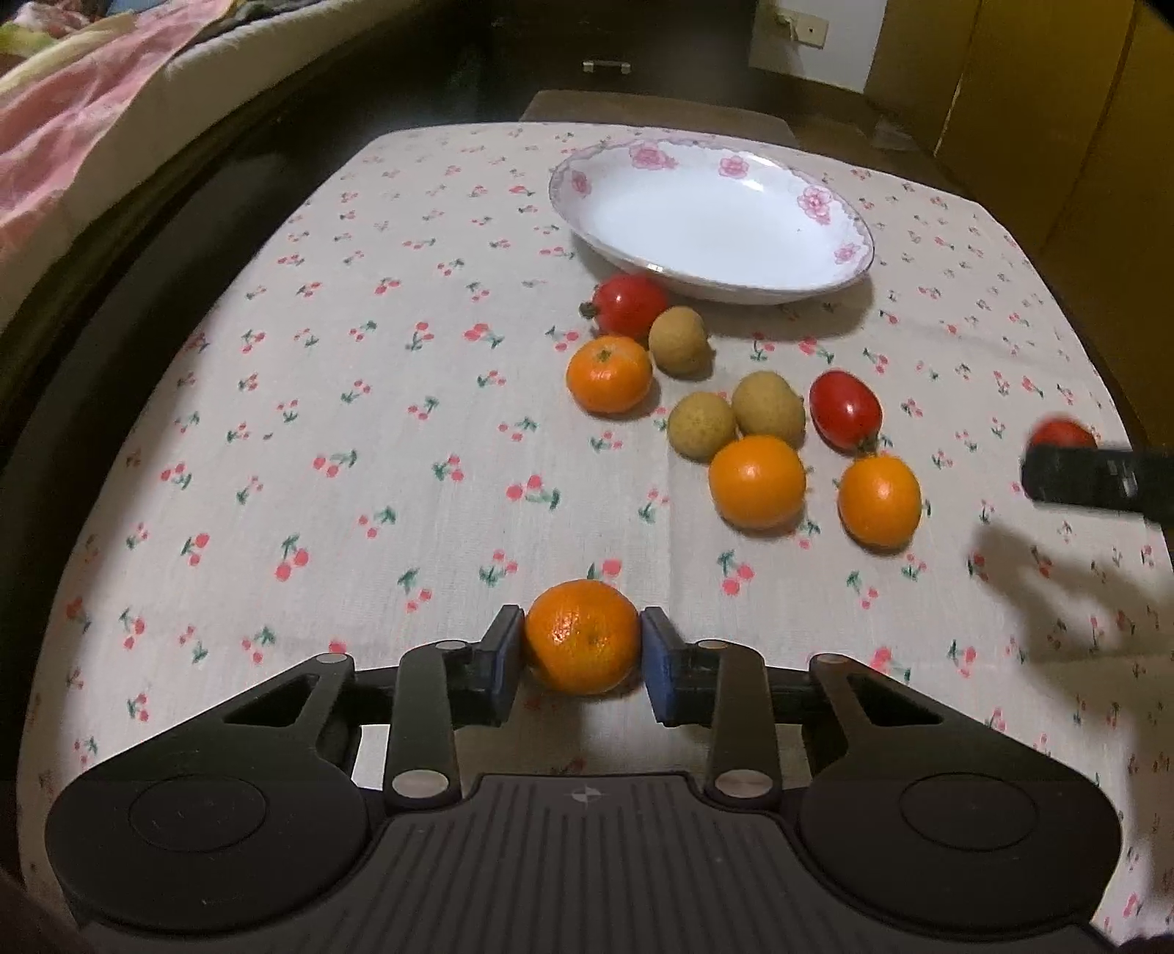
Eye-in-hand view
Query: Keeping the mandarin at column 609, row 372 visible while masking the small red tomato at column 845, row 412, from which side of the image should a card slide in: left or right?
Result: Right.
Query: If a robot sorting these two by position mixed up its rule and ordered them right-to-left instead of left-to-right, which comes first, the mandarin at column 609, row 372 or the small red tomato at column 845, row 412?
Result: The small red tomato.
